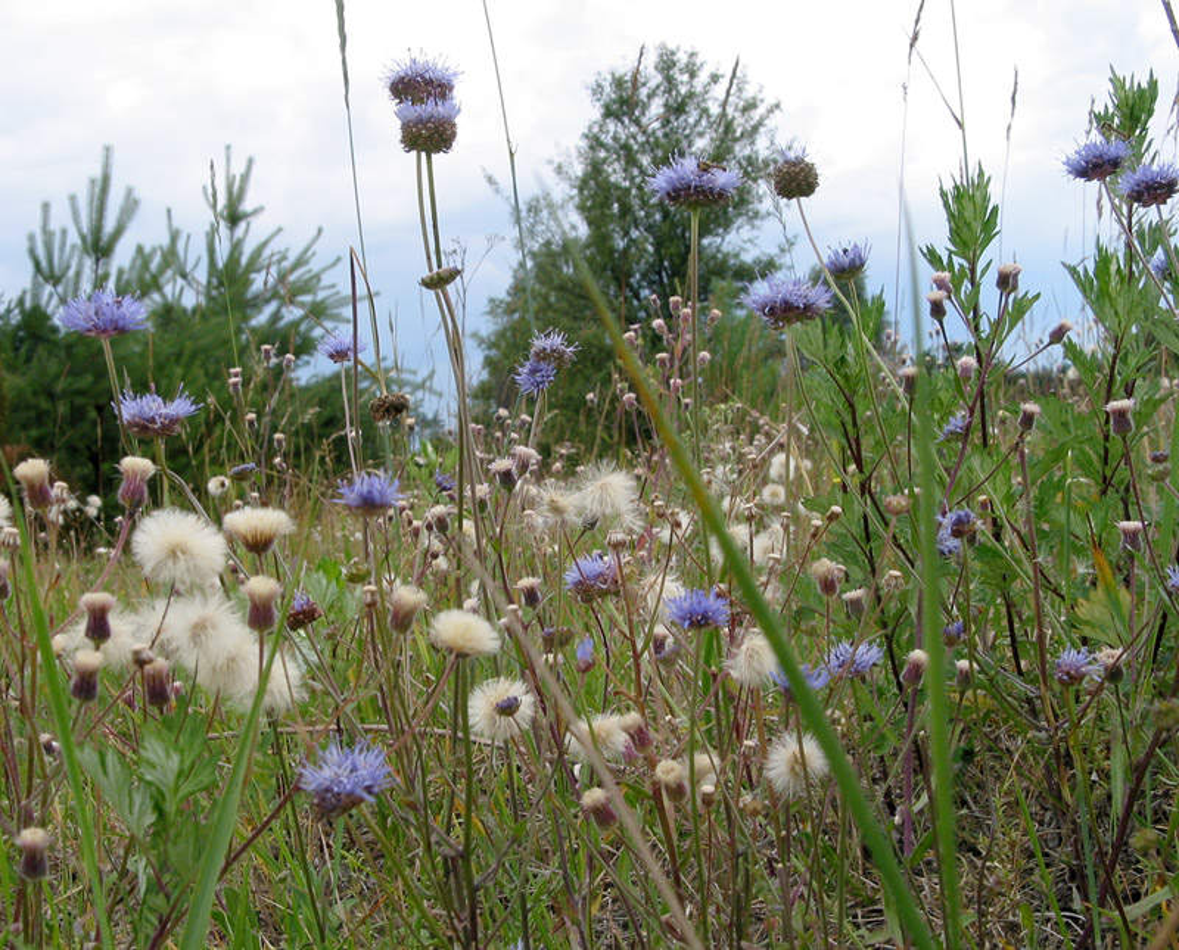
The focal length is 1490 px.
How about the dandelion seed puff at column 179, row 550, does it exceed 4.3 centimeters across? Write 1 for yes and 0 for no.
0
How about the blue spherical flower at column 345, row 778, does it exceed 1 centimeter across? Write 1 for yes and 0 for no.
1
Camera distance of the dandelion seed puff at column 179, row 550, in cm? A rough figure will do. Use a full sentence.
In camera coordinates, the dandelion seed puff at column 179, row 550 has a depth of 45 centimeters.
